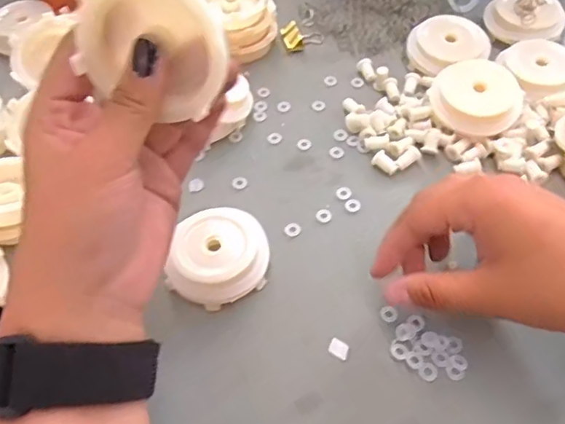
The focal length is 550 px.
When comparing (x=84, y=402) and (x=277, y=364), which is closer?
(x=84, y=402)

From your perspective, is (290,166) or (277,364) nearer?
(277,364)

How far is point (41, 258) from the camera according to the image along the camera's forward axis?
20.3 cm

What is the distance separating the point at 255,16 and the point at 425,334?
0.841 ft

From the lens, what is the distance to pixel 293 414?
269 millimetres

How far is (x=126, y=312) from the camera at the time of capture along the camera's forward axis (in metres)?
0.22

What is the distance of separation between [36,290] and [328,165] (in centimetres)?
21.0

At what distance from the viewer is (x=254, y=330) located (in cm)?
29.4

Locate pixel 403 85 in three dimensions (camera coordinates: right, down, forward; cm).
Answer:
(8.8, -9.1, 39.8)

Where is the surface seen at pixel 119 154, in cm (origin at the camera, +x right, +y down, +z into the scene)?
(-6.1, -2.2, 20.4)

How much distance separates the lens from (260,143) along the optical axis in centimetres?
37.7

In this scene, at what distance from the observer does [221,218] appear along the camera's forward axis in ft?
1.04

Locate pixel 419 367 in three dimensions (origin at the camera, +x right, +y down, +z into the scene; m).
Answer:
(0.070, 0.079, 0.279)

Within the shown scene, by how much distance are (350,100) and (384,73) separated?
3.4 centimetres

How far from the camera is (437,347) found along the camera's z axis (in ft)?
0.94

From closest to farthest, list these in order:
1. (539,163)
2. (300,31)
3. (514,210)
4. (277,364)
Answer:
(514,210) → (277,364) → (539,163) → (300,31)

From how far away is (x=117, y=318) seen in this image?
21.8cm

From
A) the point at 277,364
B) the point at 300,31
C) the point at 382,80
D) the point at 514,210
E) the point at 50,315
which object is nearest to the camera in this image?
the point at 50,315

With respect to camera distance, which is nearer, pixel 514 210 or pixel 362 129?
pixel 514 210

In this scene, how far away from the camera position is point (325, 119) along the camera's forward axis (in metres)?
0.39

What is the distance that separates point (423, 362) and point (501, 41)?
269mm

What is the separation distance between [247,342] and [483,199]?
139 millimetres

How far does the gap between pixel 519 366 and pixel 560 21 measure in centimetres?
28.1
